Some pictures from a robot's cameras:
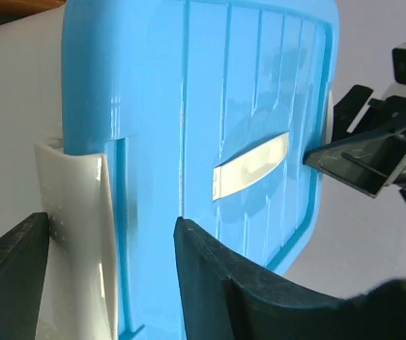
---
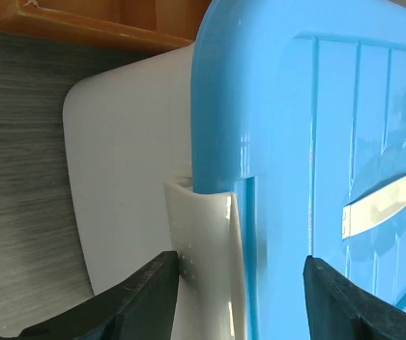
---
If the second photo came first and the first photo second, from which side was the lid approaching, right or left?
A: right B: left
A: right
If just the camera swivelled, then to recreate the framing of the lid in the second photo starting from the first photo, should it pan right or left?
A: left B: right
A: left
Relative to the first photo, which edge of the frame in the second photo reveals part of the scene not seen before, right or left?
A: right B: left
B: left
